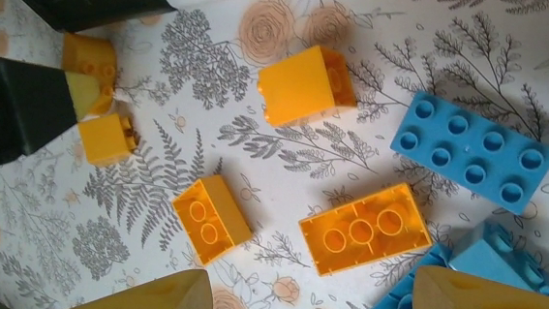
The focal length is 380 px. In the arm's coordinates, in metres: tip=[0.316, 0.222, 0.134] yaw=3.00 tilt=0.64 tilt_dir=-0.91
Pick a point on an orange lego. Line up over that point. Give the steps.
Orange lego: pixel (379, 226)
Spot straight below the gripper: (407, 212)
Error right in the image ≈ -0.014 m
Error up in the image ≈ -0.008 m
Image right, in the arm's axes = (cos(yaw), sin(yaw)) = (cos(3.00), sin(3.00)) = (-0.990, 0.141)
Image up, in the arm's axes = (-sin(yaw), cos(yaw)) = (-0.141, -0.990)
Move = error right · image right + error up · image up = -0.014 · (-0.990, 0.141) + (-0.008) · (-0.141, -0.990) = (0.015, 0.006) m
Target = tip + move = (0.316, 0.222) + (0.015, 0.006) = (0.331, 0.228) m
Distance to move = √(0.015² + 0.006²) = 0.016 m
Lined up to begin with (within 0.02 m)? 0.016 < 0.02, so yes
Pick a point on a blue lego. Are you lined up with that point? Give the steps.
Blue lego: pixel (502, 165)
Spot straight below the gripper: (407, 212)
Error right in the image ≈ 0.041 m
Error up in the image ≈ 0.024 m
Image right, in the arm's axes = (cos(yaw), sin(yaw)) = (cos(3.00), sin(3.00)) = (-0.990, 0.141)
Image up, in the arm's axes = (-sin(yaw), cos(yaw)) = (-0.141, -0.990)
Move = error right · image right + error up · image up = 0.041 · (-0.990, 0.141) + 0.024 · (-0.141, -0.990) = (-0.044, -0.018) m
Target = tip + move = (0.316, 0.222) + (-0.044, -0.018) = (0.272, 0.204) m
Distance to move = √((-0.044)² + (-0.018)²) = 0.048 m
Lined up (within 0.02 m)? 0.048 ≥ 0.02, so no
